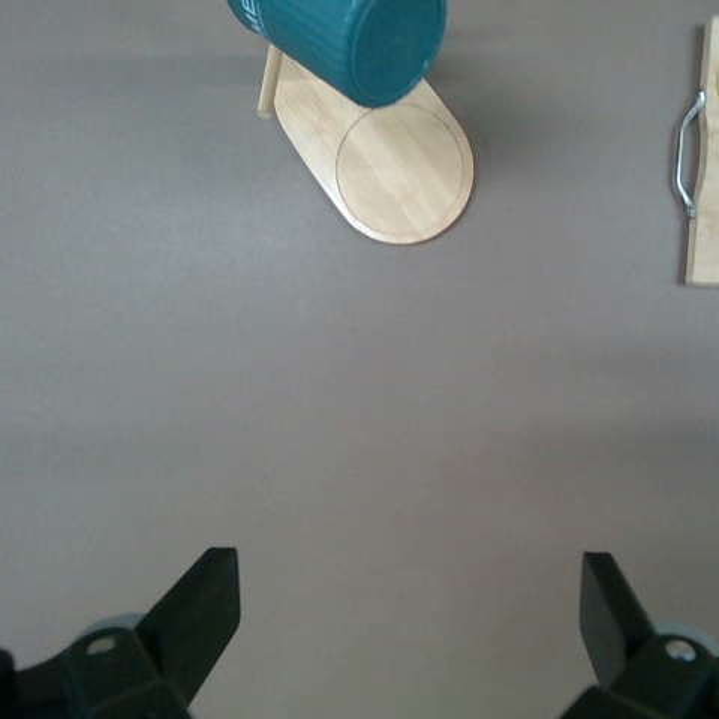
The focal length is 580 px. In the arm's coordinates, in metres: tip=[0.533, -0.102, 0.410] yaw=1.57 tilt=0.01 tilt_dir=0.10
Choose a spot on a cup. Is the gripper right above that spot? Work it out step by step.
Cup: pixel (346, 36)
Spot straight below the gripper: (437, 387)
Error right in the image ~ -0.034 m
Error up in the image ~ 0.207 m
Image right, in the arm's axes = (cos(yaw), sin(yaw)) = (cos(1.57), sin(1.57)) = (0.001, 1.000)
Image up, in the arm's axes = (-sin(yaw), cos(yaw)) = (-1.000, 0.001)
Move = error right * image right + error up * image up = -0.034 * (0.001, 1.000) + 0.207 * (-1.000, 0.001) = (-0.207, -0.034) m
New position = tip + move = (0.533, -0.102) + (-0.207, -0.034) = (0.326, -0.136) m
Distance to move = sqrt((-0.207)**2 + (-0.034)**2) = 0.210 m
Lined up (within 0.02 m)? 0.210 >= 0.02, so no
